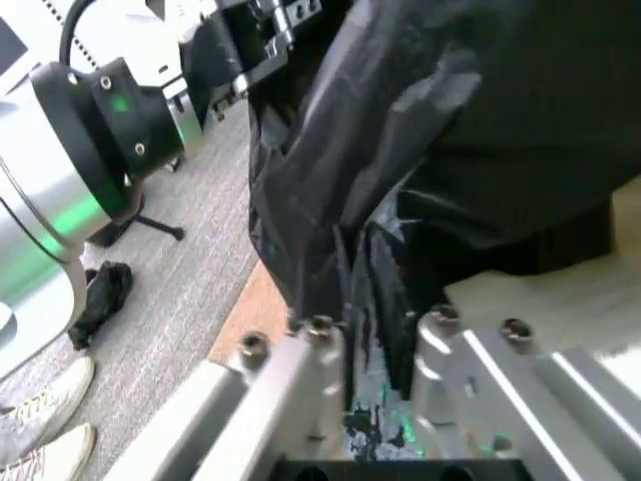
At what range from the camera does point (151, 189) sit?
1.217 metres
